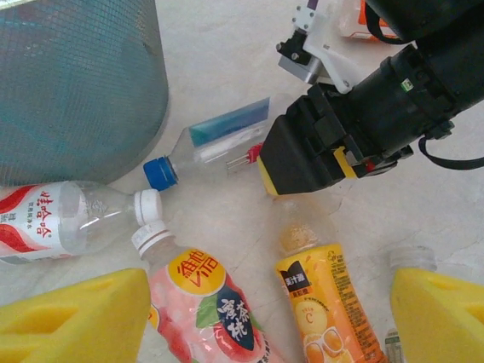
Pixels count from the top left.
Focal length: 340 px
1. After a horizontal mirror of the image, is the cap seen at (159, 173) found to the left or right of the orange juice bottle seen at (336, 332)?
right
2. With pixel columns counted from the left edge, is the centre column minus the orange juice bottle seen at (336, 332)'s column negative or positive?
negative
3. Which edge of the photo, right or left, is the cap seen at (159, 173) nearer to?
left
4. With scissors working up from the picture's bottom, which of the orange juice bottle seen at (336, 332) or the blue-capped bottle seen at (216, 147) do they reach first?
the orange juice bottle
